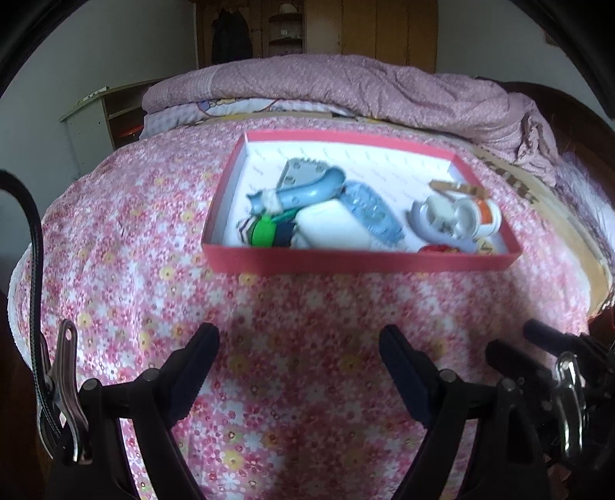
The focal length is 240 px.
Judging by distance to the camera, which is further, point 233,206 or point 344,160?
point 344,160

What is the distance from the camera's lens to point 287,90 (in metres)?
0.574

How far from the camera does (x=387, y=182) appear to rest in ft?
0.773

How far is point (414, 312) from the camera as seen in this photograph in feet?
0.496

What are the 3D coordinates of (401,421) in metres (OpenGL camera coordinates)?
(0.064, -0.097, -0.110)

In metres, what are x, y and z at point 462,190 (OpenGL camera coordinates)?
(0.173, 0.076, -0.194)

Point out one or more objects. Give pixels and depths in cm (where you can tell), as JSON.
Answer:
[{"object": "white block", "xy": [332, 228], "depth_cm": 16.7}, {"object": "red box", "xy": [357, 262], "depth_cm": 15.5}, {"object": "flowered bedspread", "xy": [300, 315], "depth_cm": 15.0}, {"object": "folded pink quilt", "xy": [346, 84], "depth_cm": 56.7}, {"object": "small cabinet", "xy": [96, 119]}]

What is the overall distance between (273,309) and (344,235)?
71 mm

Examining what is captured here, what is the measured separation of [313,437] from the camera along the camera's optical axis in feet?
0.349

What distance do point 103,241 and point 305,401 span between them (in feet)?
0.694

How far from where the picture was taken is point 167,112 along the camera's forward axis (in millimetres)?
605

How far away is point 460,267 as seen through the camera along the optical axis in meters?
0.164

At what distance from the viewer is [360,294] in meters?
0.159

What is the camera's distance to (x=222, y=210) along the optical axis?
18.2 centimetres

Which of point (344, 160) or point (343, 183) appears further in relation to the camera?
point (344, 160)

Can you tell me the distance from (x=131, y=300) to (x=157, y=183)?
0.509 feet

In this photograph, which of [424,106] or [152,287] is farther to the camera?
[424,106]

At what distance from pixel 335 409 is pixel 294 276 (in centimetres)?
9.3
